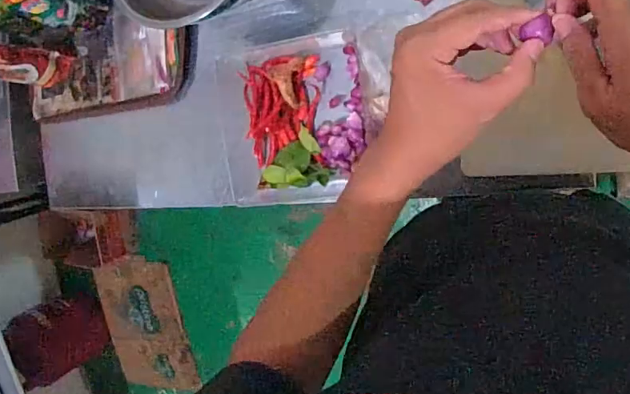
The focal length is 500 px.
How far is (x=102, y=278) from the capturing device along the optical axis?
1.802 metres

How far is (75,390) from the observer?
1911 mm

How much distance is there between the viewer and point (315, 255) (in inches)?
15.19

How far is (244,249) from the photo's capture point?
1661mm

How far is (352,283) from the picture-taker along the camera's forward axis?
1.278 ft

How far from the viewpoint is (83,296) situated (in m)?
1.846

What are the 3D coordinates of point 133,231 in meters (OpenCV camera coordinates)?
(-0.684, 0.130, 1.742)

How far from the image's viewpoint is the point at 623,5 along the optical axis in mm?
237

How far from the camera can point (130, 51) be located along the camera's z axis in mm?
762

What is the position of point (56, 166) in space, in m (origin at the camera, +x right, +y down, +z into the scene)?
(-0.517, -0.048, 0.872)

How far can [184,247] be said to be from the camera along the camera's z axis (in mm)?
1713
